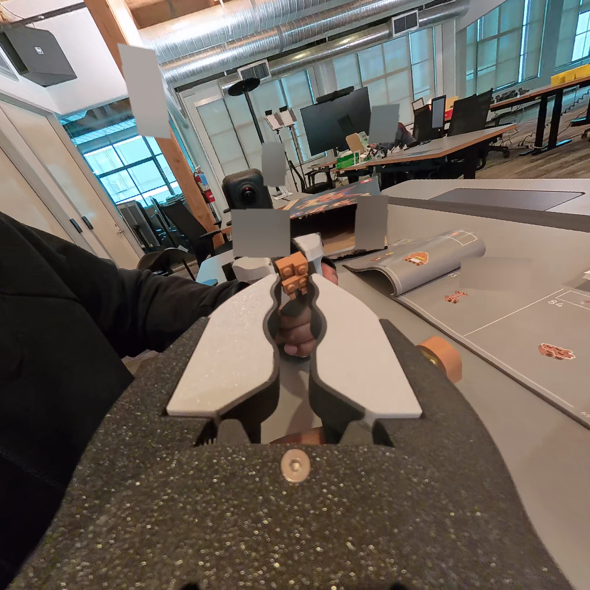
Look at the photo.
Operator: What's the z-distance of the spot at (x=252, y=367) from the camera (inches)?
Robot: 3.0 inches
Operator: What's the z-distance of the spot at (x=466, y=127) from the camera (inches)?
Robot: 100.5 inches
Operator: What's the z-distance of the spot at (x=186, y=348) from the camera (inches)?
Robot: 3.2 inches
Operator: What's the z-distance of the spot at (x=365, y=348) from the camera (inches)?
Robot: 3.2 inches
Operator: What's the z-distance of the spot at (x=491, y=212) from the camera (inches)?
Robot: 17.2 inches
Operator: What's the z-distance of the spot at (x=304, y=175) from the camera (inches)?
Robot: 186.9 inches
